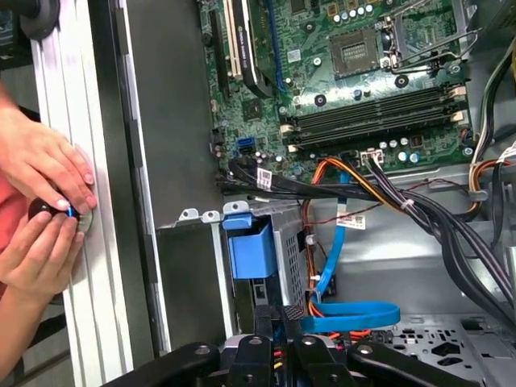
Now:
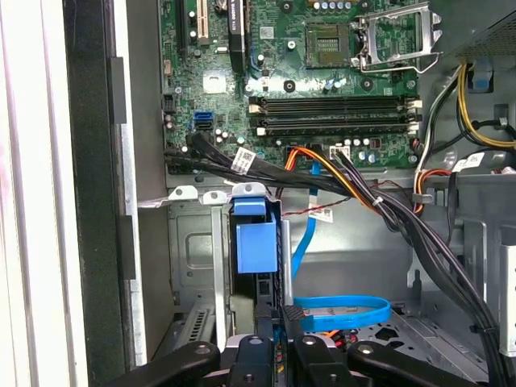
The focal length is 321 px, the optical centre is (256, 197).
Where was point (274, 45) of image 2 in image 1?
[302, 65]
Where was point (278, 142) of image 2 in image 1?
[312, 155]
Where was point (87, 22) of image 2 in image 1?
[111, 101]
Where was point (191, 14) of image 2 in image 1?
[227, 57]
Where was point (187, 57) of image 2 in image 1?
[229, 94]
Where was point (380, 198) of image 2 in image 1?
[411, 201]
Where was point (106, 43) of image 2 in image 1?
[123, 112]
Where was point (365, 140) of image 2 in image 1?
[403, 140]
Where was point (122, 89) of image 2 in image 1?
[138, 142]
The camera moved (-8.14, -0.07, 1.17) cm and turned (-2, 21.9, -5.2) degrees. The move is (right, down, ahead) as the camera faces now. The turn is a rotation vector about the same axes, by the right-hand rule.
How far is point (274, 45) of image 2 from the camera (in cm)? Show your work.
Match in image 1: (302, 65)
Lens distortion: small
Corrected for the turn = (302, 65) rotated by (2, -21.9, 5.2) degrees = (190, 49)
Parallax in x = 190 - 274 = -84 px
Pixels from centre = 190 - 256 = -66 px
Depth = (focal length * move right - pixels from centre * move ahead) / parallax = (321 * (-8.14) - (-66) * 1.17) / (-84) = (-2612.94 - (-77.22)) / (-84) = -2535.72 / (-84) = 30.2 cm
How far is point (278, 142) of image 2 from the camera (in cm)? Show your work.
Match in image 1: (312, 155)
Lens distortion: small
Corrected for the turn = (312, 155) rotated by (2, -21.9, 5.2) degrees = (192, 143)
Parallax in x = 192 - 278 = -86 px
Pixels from centre = 192 - 256 = -64 px
Depth = (focal length * move right - pixels from centre * move ahead) / parallax = (321 * (-8.14) - (-64) * 1.17) / (-86) = (-2612.94 - (-74.88)) / (-86) = -2538.06 / (-86) = 29.5 cm
